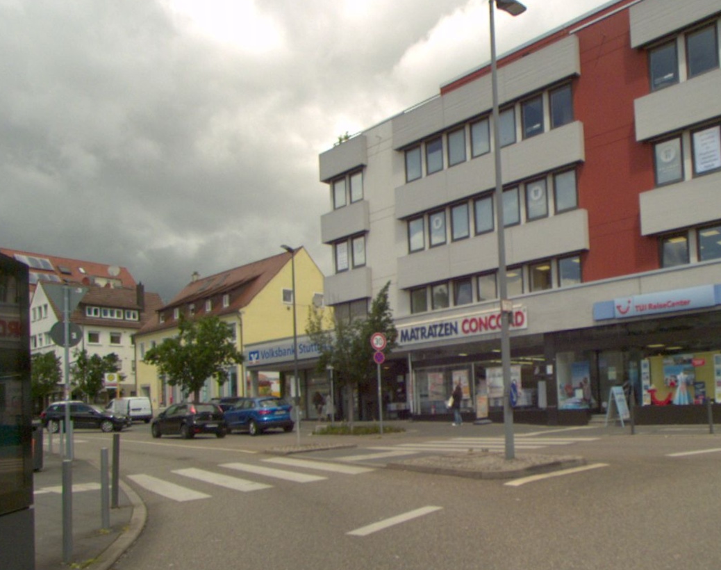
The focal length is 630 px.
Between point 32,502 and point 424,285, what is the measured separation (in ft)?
74.8

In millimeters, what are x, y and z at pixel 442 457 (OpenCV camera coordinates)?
(1801, 3723, 13206)

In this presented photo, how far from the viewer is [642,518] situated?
6.52 metres

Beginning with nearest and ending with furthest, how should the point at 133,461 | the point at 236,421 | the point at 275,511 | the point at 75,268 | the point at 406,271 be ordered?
1. the point at 275,511
2. the point at 133,461
3. the point at 236,421
4. the point at 406,271
5. the point at 75,268

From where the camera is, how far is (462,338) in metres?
25.5

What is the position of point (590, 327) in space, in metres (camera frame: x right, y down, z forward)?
(8.07, 1.44, 21.15)

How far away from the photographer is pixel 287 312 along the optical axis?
49.5 m

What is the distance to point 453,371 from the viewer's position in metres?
29.6

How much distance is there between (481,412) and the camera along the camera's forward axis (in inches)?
940

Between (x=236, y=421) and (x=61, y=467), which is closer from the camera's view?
(x=61, y=467)

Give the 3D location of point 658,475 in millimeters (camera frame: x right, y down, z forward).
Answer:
(4766, 2981, 9187)

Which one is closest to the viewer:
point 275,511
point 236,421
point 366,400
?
point 275,511

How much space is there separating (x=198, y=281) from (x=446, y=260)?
3845 cm

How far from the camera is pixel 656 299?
19.3m

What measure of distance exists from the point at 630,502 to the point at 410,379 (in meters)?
24.0

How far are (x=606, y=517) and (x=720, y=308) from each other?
13.9 m

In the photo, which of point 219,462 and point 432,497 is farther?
point 219,462

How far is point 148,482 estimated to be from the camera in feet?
42.5

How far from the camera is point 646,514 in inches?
263

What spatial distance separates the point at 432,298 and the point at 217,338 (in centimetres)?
1058

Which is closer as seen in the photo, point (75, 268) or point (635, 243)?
point (635, 243)

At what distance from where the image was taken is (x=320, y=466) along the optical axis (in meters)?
13.5

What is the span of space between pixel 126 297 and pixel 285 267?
87.3 ft
